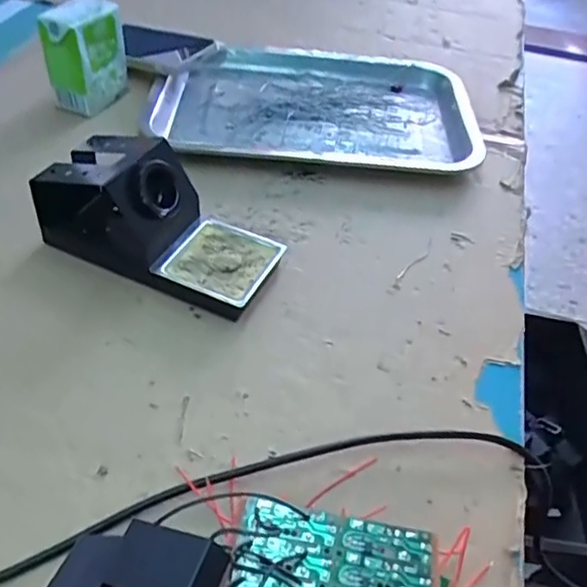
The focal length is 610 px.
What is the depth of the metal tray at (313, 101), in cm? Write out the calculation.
Opposite edges: (149, 92), (476, 119)
True size ≈ 31.9 cm
Size in the image = √((476 - 149)² + (119 - 92)²) = 328 px
Depth = focal length · true size / size in the image = 610 · 31.9 / 328 = 59.3 cm
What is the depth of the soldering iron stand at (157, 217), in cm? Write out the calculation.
Opposite edges: (44, 169), (277, 265)
True size ≈ 17.4 cm
Size in the image = √((277 - 44)² + (265 - 169)²) = 252 px
Depth = focal length · true size / size in the image = 610 · 17.4 / 252 = 42.1 cm
